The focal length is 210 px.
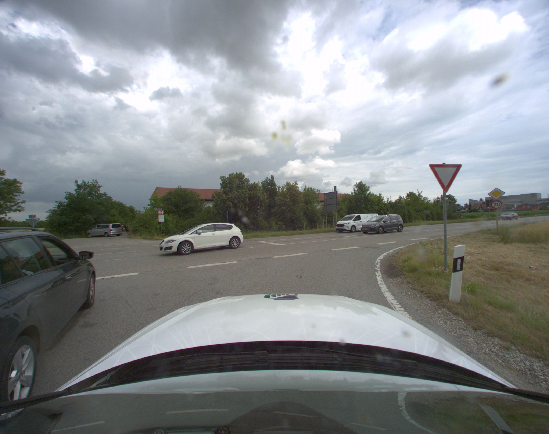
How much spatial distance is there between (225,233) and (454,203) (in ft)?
211

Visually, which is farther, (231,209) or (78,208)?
(78,208)

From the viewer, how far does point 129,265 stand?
290 inches

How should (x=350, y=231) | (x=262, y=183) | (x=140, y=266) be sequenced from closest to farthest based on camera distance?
(x=140, y=266), (x=350, y=231), (x=262, y=183)

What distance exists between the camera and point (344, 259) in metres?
6.93

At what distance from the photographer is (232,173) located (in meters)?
28.3

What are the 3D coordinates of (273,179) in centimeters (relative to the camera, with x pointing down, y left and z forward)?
(-664, 93, 3786)

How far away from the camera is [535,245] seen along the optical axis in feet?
27.4

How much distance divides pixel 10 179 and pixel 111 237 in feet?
42.1

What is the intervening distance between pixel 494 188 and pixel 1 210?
39.0 m

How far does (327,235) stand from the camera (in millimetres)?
18248

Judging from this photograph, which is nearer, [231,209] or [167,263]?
[167,263]

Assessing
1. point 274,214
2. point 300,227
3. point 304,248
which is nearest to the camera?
point 304,248

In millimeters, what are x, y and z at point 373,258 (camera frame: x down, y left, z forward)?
(1451, -3321, 7152)

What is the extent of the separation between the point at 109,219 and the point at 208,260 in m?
45.6

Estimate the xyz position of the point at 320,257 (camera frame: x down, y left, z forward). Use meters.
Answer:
(1.50, -1.55, 7.49)

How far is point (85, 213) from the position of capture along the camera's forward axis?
106 ft

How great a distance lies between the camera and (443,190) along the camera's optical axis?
5283 mm

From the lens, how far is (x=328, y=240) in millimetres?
13386

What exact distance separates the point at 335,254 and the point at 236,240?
18.5 feet

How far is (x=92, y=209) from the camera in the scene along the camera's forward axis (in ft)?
105

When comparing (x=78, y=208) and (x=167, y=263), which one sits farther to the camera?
(x=78, y=208)

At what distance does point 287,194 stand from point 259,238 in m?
14.4
